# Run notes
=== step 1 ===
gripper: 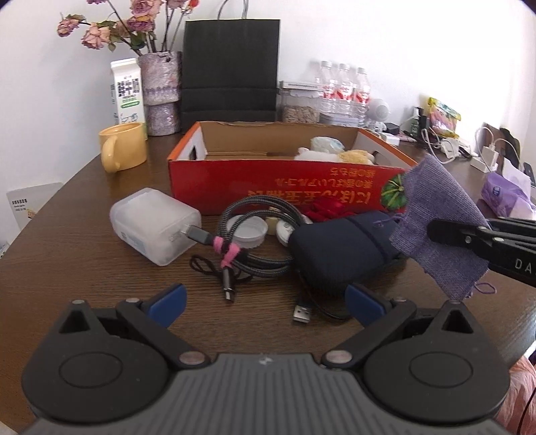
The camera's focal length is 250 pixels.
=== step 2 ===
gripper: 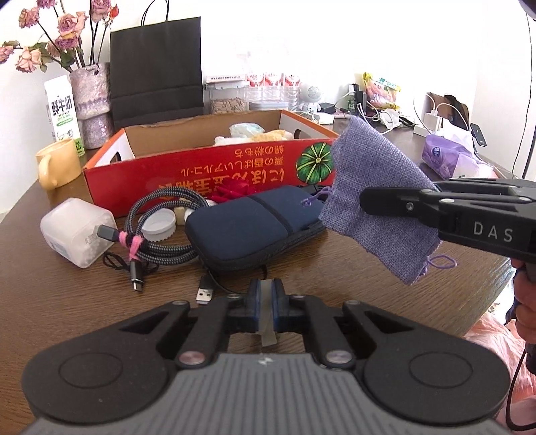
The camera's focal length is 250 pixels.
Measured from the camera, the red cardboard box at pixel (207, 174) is 10.9 inches away.
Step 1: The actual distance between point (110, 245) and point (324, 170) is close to 10.0 inches.
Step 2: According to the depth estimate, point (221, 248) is 6.9 inches from the camera.
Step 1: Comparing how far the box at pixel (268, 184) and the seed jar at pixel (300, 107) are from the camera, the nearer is the box.
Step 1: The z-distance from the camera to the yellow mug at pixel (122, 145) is 15.3 inches.
